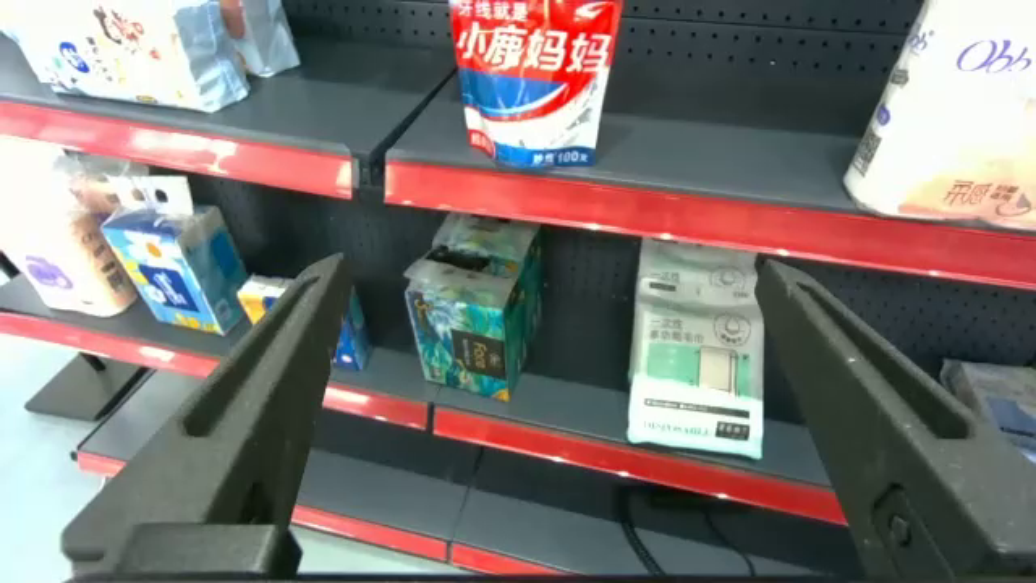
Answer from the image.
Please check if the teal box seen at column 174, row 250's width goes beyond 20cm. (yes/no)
No.
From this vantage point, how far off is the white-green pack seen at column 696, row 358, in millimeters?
696
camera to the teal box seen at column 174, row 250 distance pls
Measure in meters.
0.696
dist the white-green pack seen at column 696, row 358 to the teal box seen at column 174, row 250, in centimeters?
70.0
